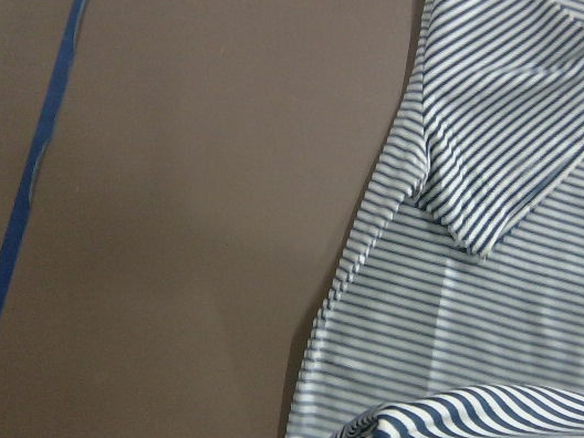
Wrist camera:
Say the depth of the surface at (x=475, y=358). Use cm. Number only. 31.9
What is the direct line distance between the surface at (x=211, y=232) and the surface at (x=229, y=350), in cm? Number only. 7.2
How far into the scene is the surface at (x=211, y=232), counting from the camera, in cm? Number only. 31.8
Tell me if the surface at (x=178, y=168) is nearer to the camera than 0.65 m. yep
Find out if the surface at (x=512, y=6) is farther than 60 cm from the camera nope
